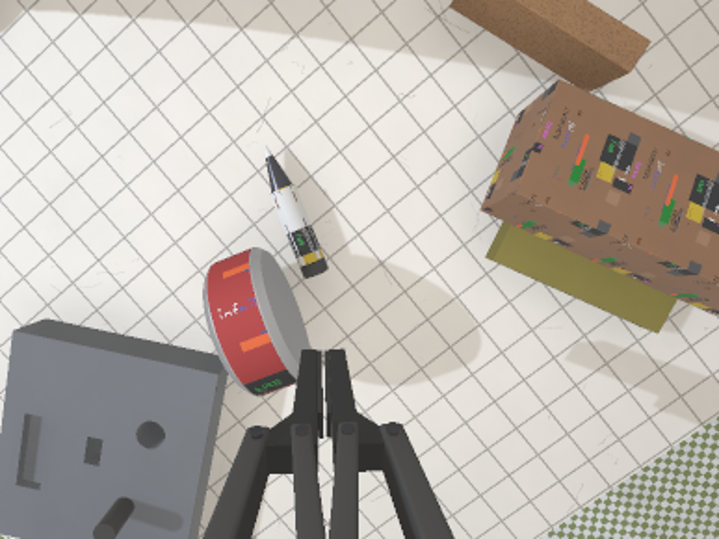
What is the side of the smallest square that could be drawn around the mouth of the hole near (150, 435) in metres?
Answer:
0.02
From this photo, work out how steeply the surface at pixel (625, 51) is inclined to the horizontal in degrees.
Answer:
0
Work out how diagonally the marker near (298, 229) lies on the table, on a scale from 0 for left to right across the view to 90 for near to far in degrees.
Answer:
69
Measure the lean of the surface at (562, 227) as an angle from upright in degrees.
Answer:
14
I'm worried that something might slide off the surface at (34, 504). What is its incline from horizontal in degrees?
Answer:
0
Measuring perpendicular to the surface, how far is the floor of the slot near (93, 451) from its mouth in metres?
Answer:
0.01
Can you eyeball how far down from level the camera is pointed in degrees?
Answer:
81
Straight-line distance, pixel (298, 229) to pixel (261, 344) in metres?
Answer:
0.09
